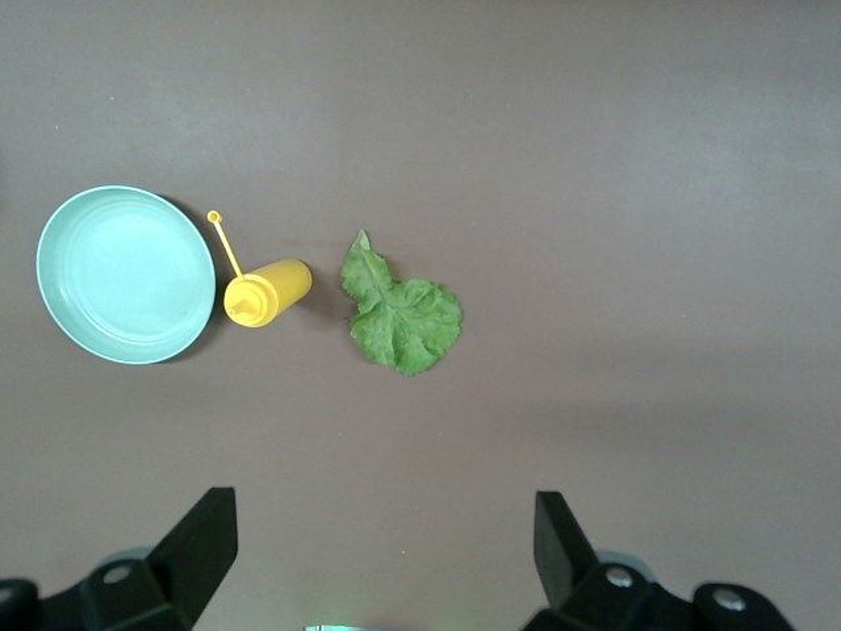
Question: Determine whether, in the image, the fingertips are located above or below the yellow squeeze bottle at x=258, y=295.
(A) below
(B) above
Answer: A

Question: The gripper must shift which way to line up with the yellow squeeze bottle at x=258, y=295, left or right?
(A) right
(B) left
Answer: B

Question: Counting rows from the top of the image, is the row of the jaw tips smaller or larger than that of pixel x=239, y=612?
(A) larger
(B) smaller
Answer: B

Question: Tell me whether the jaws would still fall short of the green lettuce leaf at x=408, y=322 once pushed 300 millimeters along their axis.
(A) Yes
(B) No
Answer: A

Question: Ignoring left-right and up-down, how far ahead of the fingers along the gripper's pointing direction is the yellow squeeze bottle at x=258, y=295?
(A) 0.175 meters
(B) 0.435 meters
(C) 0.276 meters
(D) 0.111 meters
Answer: C

